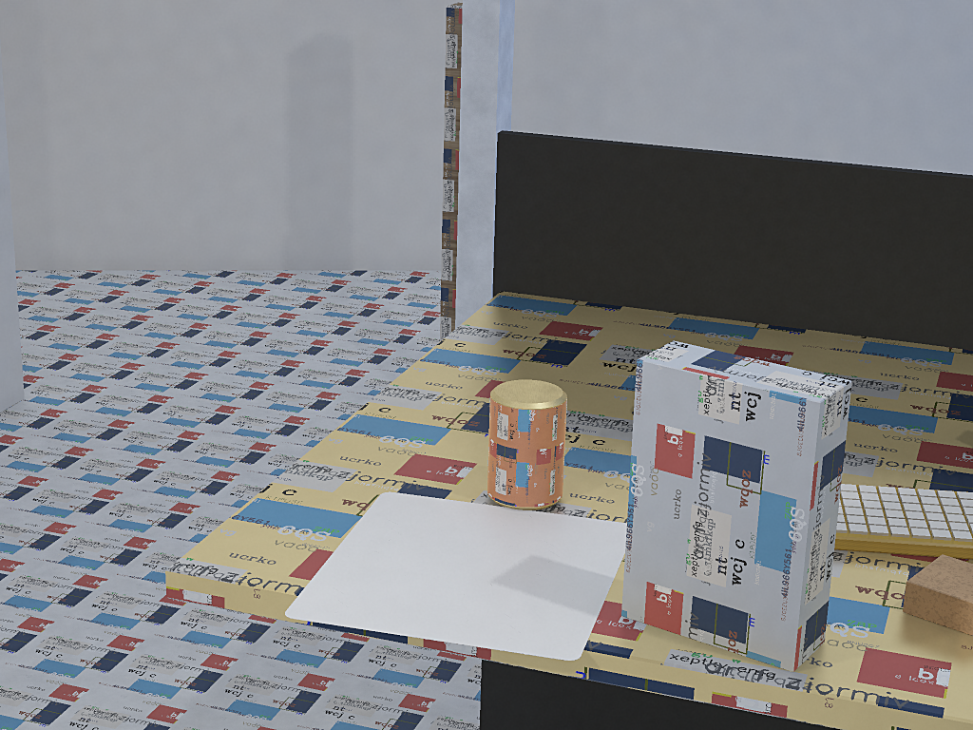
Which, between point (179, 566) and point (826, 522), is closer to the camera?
point (826, 522)

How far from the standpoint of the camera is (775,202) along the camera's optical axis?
2.15 metres

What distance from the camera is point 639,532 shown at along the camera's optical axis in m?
1.39

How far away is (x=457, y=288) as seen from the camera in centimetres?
369.7

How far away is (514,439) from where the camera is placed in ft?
5.22

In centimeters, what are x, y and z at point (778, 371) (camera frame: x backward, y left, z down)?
(-132.4, -23.0, 0.5)

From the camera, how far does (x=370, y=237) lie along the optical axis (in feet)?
16.65

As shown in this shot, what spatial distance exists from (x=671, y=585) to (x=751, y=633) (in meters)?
0.08

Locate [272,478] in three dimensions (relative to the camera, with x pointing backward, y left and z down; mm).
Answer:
(-3583, 457, 242)

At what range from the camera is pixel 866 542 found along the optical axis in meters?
1.55

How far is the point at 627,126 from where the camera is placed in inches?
198.35

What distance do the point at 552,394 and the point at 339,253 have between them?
3532 millimetres

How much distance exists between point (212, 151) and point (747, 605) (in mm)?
3827

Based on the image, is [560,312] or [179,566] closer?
[179,566]

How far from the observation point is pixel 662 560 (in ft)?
4.52

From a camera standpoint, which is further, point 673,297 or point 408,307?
point 408,307

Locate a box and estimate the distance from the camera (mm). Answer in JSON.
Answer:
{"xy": [734, 501], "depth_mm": 1326}

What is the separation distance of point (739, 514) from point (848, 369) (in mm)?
760
